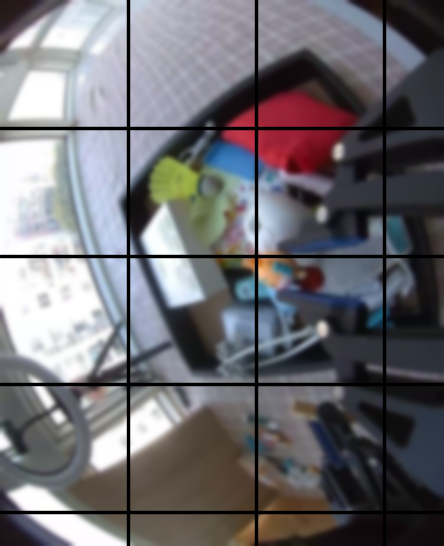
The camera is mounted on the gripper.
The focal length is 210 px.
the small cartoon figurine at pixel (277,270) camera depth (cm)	10
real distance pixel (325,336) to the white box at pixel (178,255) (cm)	19
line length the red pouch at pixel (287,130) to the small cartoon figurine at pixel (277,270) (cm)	12
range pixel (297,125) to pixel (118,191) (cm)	37
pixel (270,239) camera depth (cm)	15
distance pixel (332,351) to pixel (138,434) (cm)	59
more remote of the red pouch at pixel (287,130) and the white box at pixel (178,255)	white box
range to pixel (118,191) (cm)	37
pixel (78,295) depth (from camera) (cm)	44
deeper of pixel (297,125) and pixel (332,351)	pixel (297,125)
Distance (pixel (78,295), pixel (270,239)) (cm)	51
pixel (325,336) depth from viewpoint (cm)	7
